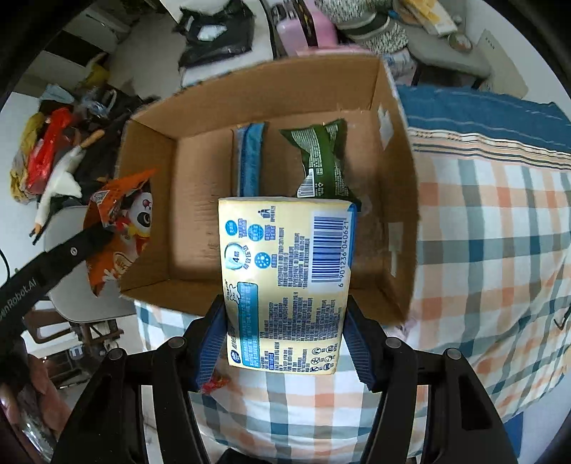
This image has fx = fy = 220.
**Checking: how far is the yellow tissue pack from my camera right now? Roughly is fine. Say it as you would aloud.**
Nine centimetres.

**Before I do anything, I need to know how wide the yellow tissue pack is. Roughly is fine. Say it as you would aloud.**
Six centimetres.

